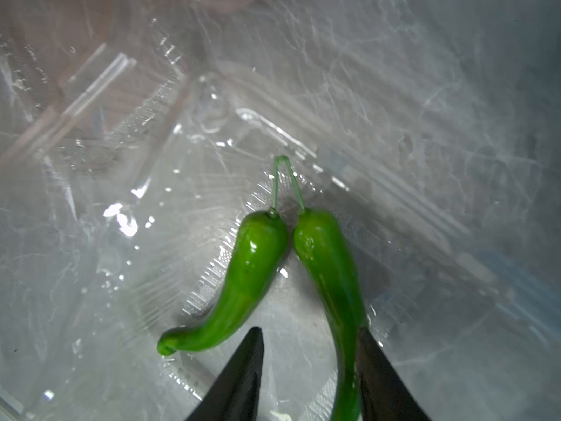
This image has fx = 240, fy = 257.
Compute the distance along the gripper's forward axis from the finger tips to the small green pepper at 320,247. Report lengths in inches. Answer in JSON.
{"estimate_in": 0.8}

